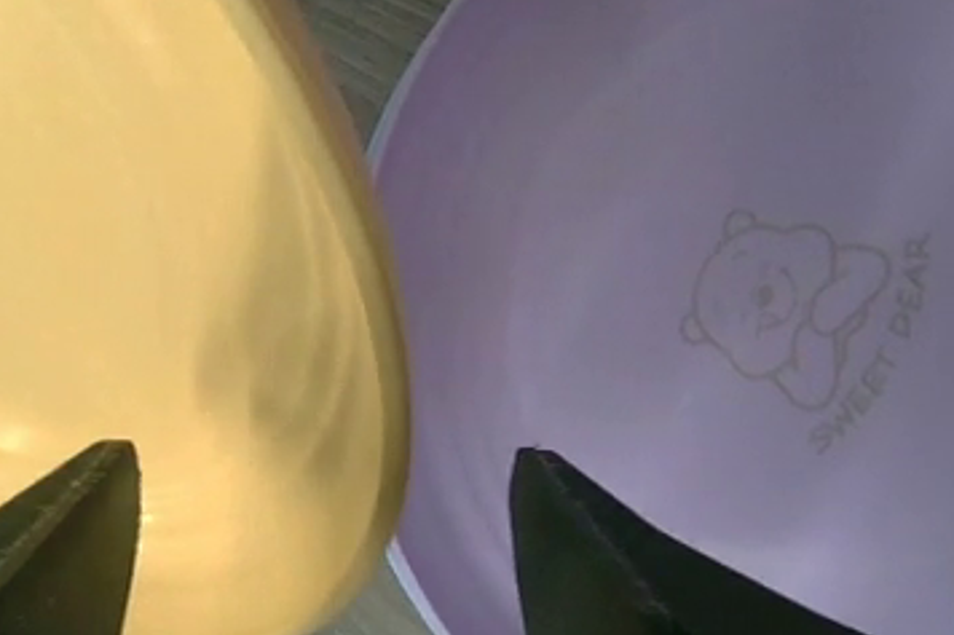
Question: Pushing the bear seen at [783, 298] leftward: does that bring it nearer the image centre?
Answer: Yes.

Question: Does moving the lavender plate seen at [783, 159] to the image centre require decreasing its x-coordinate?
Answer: Yes.

